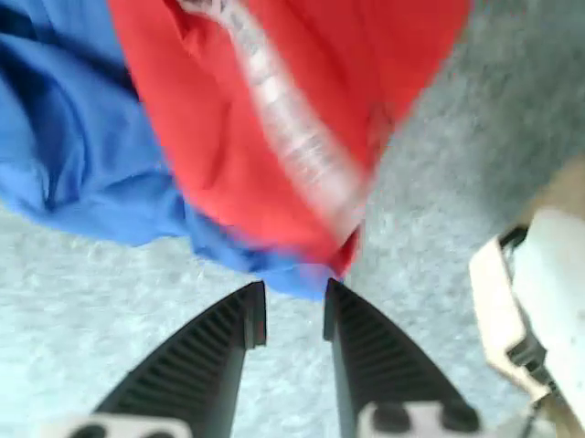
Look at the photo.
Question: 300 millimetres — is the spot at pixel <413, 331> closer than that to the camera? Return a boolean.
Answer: true

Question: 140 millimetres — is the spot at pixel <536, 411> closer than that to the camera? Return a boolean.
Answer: false

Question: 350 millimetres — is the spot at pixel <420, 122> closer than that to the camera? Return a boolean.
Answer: true

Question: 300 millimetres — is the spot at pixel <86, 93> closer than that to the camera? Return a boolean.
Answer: true

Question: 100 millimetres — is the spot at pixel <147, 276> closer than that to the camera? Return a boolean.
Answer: false

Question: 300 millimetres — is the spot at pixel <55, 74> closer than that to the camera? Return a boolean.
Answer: true

